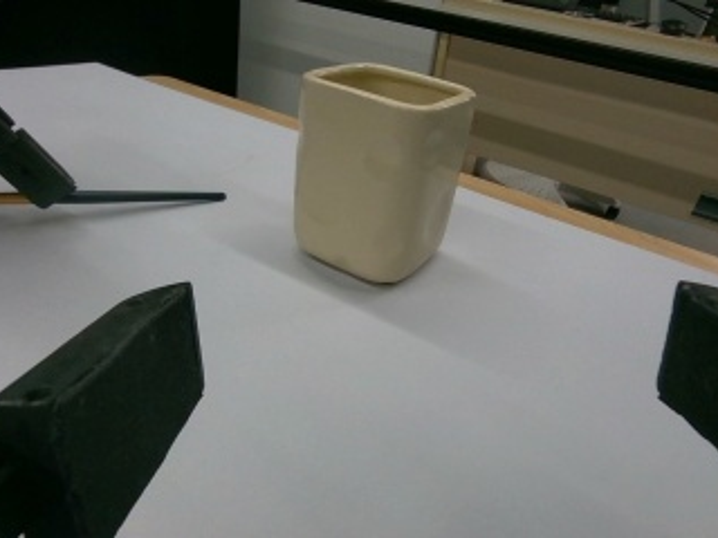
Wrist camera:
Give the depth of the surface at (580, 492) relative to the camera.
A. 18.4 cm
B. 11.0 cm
A
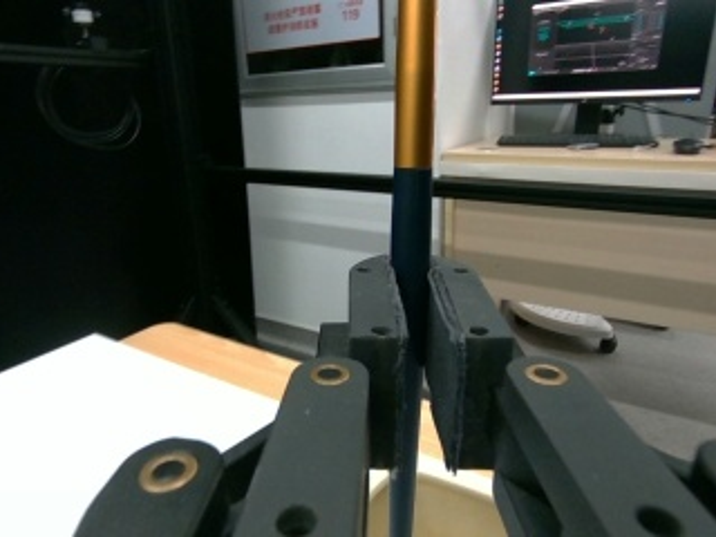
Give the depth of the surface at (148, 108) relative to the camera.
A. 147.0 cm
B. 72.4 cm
A
